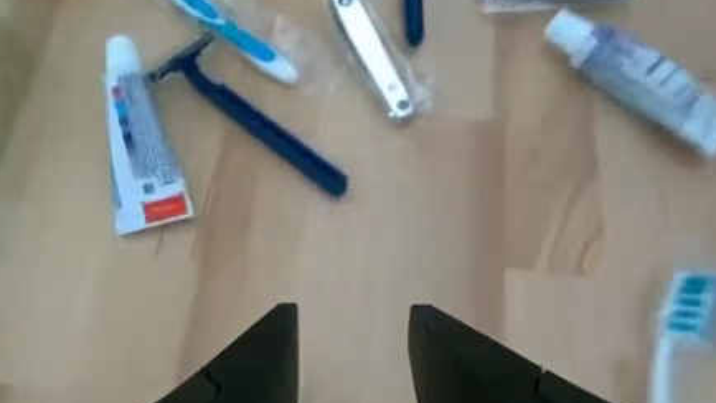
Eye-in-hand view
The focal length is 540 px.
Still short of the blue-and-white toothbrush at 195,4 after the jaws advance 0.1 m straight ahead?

yes

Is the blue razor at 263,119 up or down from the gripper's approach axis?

up

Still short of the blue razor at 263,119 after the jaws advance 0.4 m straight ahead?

no

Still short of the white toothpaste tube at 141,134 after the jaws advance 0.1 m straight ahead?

yes

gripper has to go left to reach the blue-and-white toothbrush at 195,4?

yes

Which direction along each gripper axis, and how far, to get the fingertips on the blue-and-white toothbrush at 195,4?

left 0.072 m, then up 0.077 m, then forward 0.219 m

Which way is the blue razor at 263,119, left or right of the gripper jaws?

left

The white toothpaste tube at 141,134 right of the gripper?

no

